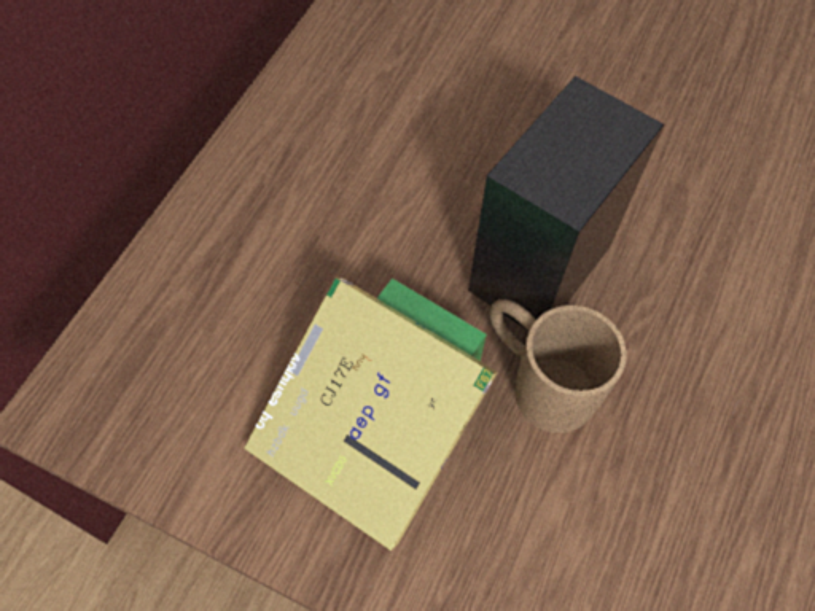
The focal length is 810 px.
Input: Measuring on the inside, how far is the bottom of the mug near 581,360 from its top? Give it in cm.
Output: 8.6 centimeters
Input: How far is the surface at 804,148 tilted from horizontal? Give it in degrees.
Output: 0°
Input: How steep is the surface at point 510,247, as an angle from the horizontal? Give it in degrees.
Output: 90°
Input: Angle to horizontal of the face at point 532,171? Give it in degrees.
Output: 0°
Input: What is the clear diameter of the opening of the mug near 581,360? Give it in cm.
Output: 6.5 centimeters
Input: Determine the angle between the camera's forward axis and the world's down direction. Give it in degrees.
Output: 27°
